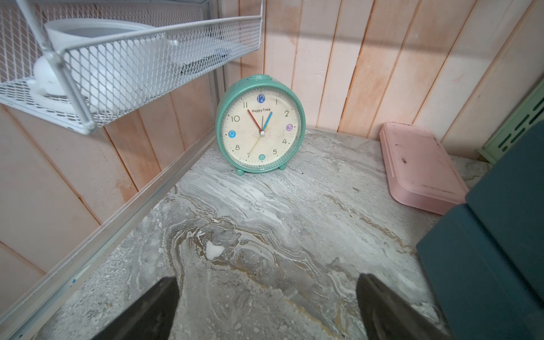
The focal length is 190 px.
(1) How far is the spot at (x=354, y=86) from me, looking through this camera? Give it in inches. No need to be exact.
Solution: The depth is 15in.
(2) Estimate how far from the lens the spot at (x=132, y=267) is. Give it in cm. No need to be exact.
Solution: That's 19cm.
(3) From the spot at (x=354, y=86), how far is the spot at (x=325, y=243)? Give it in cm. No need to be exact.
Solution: Around 31cm.
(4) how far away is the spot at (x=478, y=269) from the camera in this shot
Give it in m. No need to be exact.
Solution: Approximately 0.14m.
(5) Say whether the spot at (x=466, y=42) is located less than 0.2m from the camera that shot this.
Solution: No.
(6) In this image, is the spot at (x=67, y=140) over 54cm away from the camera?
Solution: No.
